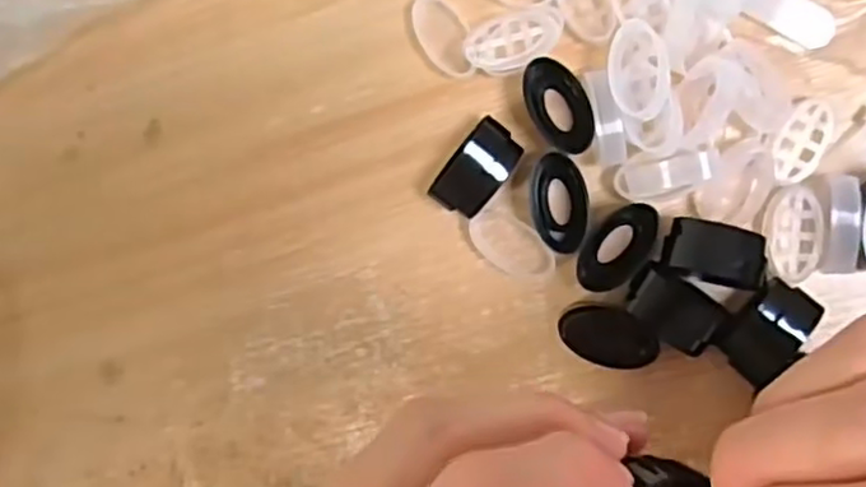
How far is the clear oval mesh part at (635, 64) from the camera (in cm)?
27.0
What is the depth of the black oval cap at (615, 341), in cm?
27.4
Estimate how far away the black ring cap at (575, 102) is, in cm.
28.0
